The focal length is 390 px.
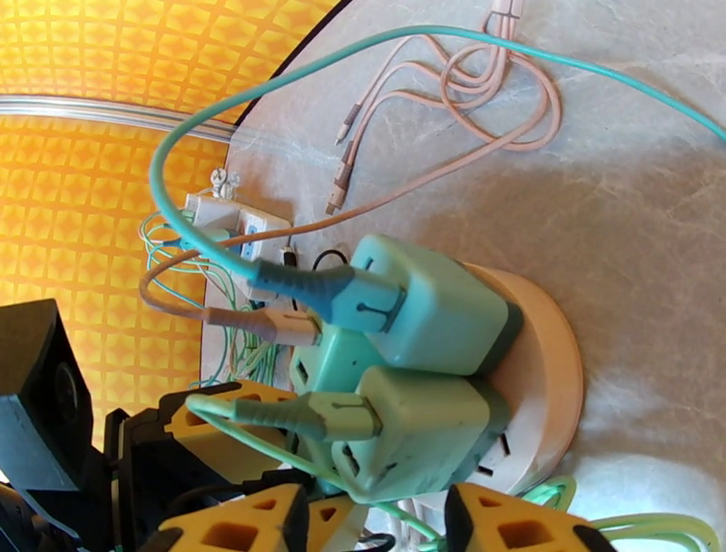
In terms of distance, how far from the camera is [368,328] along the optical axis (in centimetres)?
9.7

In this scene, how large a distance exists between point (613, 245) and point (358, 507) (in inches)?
5.11

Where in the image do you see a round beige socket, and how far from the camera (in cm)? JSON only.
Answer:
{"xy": [545, 364], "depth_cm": 10.9}

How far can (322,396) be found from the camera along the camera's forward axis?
0.10 metres

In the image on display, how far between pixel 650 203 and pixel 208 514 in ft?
0.53

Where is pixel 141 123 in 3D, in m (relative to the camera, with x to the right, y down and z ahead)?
(-0.470, -0.351, 0.591)

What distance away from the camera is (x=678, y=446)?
0.09 meters

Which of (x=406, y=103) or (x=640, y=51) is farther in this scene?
(x=406, y=103)

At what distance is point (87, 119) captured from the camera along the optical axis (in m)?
0.53

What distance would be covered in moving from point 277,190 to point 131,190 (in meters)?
0.44

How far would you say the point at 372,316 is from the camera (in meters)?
0.10

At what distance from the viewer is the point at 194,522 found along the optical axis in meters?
0.06

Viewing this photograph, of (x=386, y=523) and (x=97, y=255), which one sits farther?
(x=97, y=255)

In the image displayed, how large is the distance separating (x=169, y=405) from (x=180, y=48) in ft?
1.85

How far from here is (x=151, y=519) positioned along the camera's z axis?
0.11 meters

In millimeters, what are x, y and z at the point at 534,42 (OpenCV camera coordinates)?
(81, -128, 144)

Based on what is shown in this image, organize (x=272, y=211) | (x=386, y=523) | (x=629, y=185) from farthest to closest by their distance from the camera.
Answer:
(x=272, y=211), (x=386, y=523), (x=629, y=185)

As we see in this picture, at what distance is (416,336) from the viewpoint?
96mm
